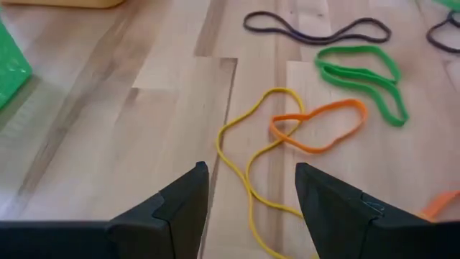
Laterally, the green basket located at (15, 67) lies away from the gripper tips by 19 cm left.
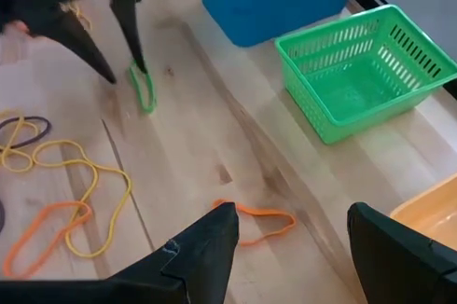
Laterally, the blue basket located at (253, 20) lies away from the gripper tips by 3 cm left.
